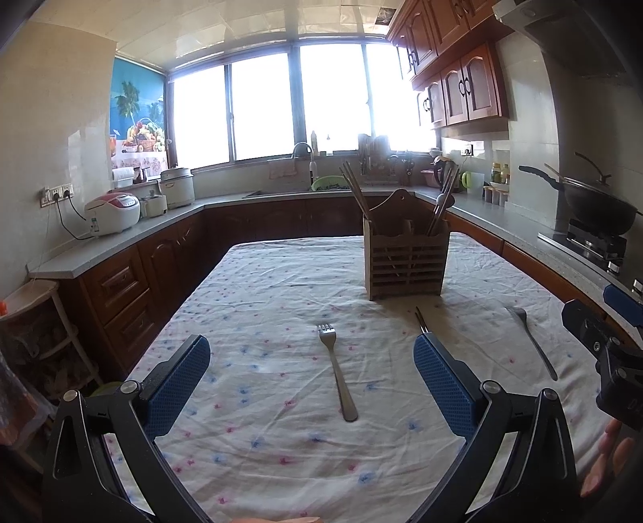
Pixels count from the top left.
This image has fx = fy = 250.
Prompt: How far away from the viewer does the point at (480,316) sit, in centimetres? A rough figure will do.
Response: 34

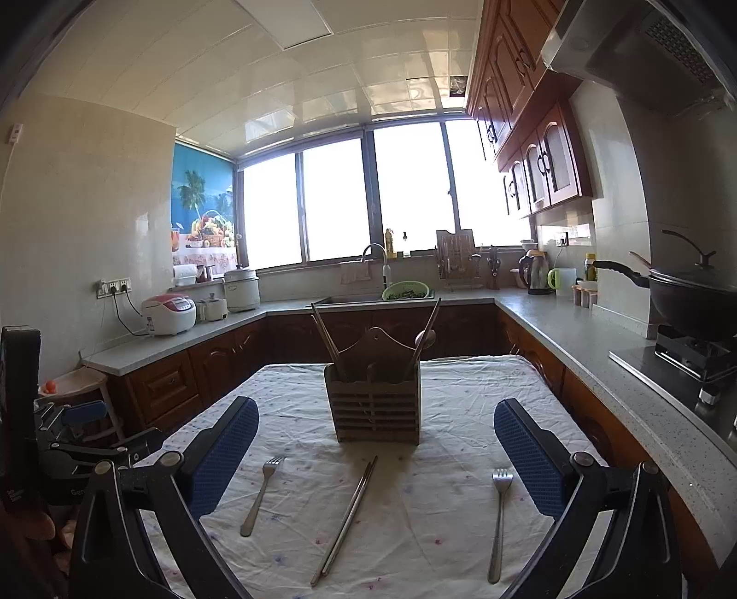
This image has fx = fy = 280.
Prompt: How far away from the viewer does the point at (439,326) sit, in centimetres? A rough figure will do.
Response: 159

